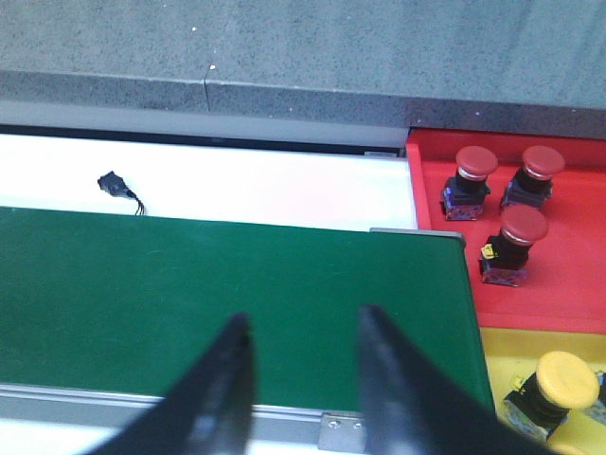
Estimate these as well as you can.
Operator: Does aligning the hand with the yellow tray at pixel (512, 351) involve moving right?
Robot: Yes.
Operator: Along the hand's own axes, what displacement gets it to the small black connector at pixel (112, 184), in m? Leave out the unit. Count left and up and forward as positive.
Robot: [0.206, -0.072, 0.379]
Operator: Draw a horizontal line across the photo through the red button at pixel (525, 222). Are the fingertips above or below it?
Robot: Below.
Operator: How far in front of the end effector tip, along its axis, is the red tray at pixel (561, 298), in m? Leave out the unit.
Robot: 0.282
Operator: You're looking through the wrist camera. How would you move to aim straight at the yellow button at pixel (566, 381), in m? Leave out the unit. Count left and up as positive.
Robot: [-0.167, -0.135]
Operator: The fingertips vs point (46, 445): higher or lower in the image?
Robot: Higher.
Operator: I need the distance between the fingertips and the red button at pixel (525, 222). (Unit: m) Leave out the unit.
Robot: 0.334
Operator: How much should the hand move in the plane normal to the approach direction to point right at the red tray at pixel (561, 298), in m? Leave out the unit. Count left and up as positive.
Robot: [-0.234, -0.150]
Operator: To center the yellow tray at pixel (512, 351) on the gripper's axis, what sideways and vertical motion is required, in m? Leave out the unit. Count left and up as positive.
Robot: [-0.170, -0.169]
